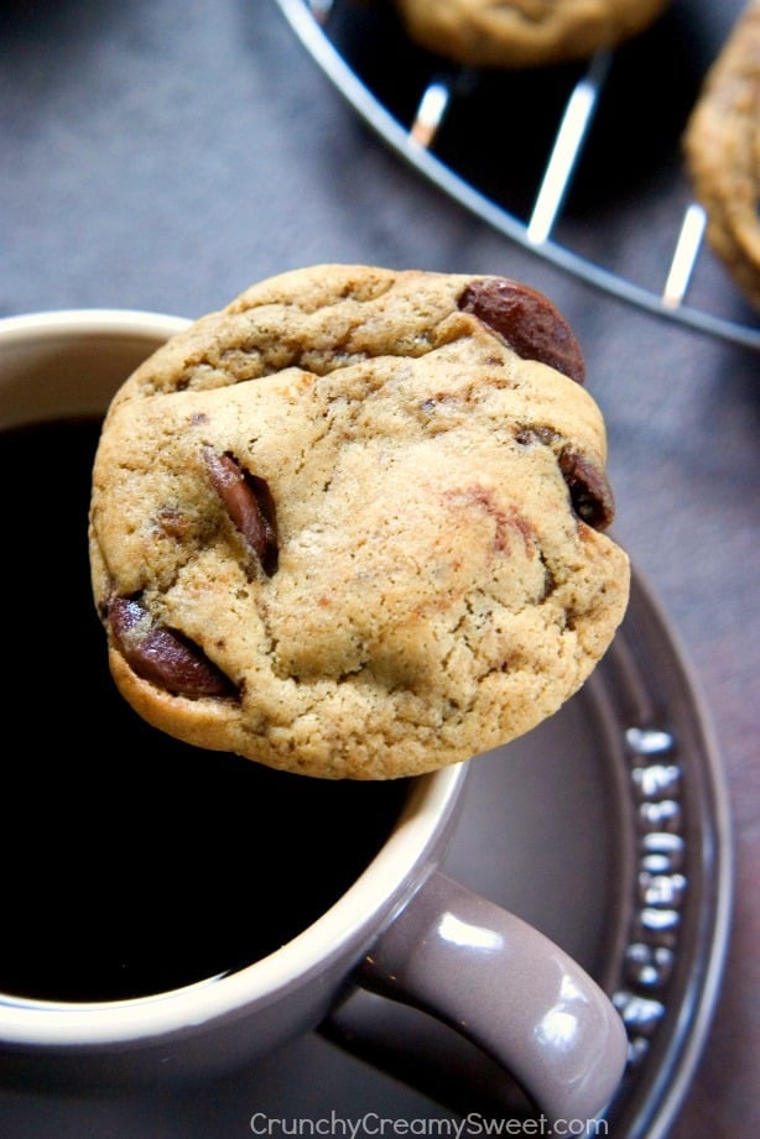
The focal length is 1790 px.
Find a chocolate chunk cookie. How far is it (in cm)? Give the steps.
Pixel: (358, 524)
Opposite edges: (105, 628), (599, 417)
Span in pixels = √((599 - 105)² + (628 - 417)²) = 537 px
Actual span ≈ 6.6 cm
Depth = focal length × actual span / span in pixels = 1790 × 6.6 / 537 = 22.0 cm
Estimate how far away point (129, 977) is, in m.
0.245
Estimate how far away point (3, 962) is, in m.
0.245
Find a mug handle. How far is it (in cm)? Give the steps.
Pixel: (498, 997)
Opposite edges: (386, 928), (621, 1074)
Span in pixels = √((621 - 386)² + (1074 - 928)²) = 277 px
Actual span ≈ 3.5 cm
Depth = focal length × actual span / span in pixels = 1790 × 3.5 / 277 = 22.6 cm
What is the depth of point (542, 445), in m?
0.219
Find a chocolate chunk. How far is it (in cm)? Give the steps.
Pixel: (525, 323)
Opposite edges: (470, 282), (584, 367)
Span in pixels = √((584 - 470)² + (367 - 282)²) = 142 px
Actual span ≈ 1.8 cm
Depth = focal length × actual span / span in pixels = 1790 × 1.8 / 142 = 22.7 cm
